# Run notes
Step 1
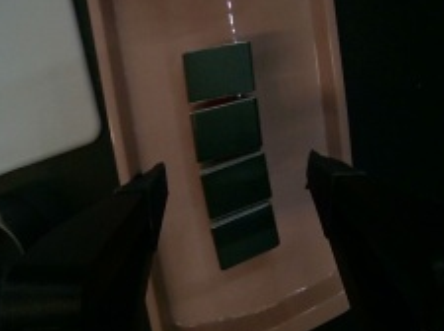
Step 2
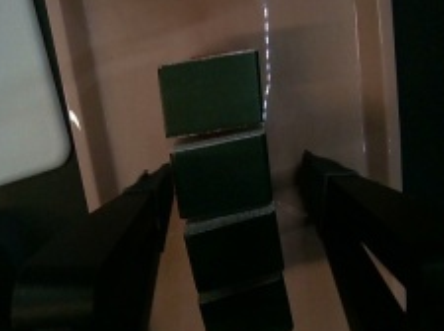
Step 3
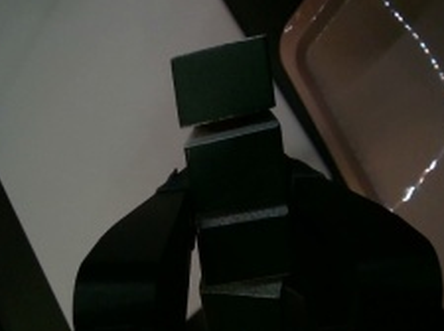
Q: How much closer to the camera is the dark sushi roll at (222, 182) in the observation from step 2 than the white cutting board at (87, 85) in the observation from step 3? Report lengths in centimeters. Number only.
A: 17.3
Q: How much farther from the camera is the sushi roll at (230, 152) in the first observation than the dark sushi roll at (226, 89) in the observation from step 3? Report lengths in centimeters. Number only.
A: 6.5
